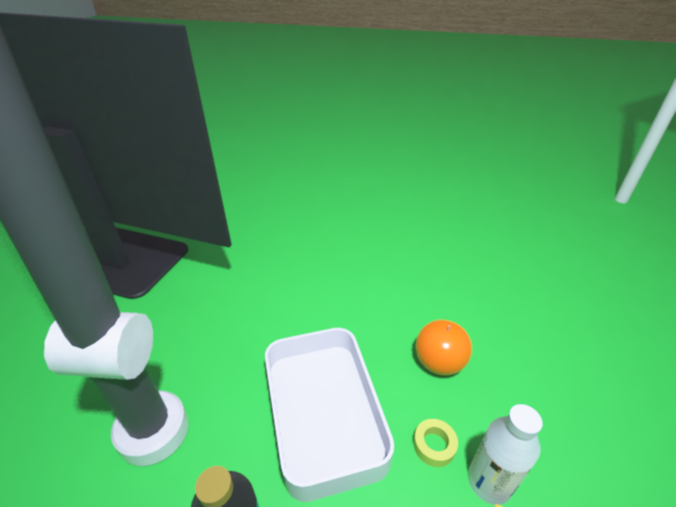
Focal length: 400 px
the tray located at <326, 415> depth (centimeters)	55
estimated 3D distance, the monitor located at <124, 137> to the point at <572, 293> (centimeters)	81
the monitor located at <124, 137> depth (from camera) (centimeters)	60
nearer of the point at <345, 264> and the bottle located at <505, 455>	bottle located at <505, 455>
the point at <7, 441> distance from viewpoint (centimeters)	53
